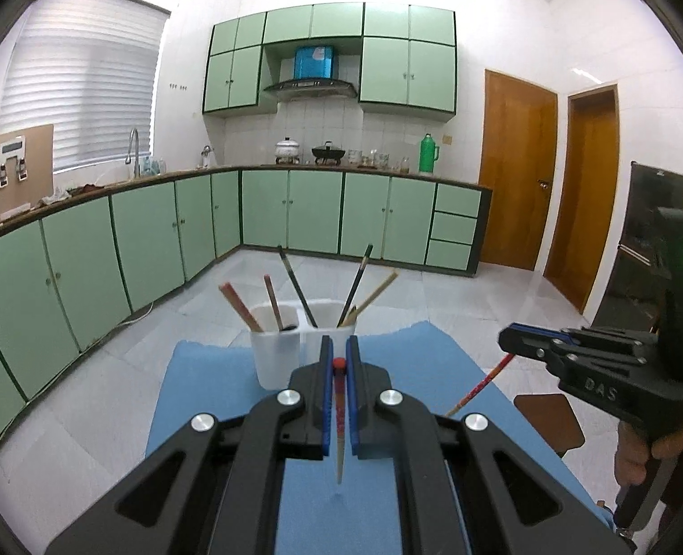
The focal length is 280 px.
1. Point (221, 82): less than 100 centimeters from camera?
no
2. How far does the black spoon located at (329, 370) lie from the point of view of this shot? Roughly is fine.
I can't tell, because I don't see any black spoon.
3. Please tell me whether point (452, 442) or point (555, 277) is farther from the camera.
Point (555, 277) is further.
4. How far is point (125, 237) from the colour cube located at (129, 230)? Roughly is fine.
I don't see a colour cube.
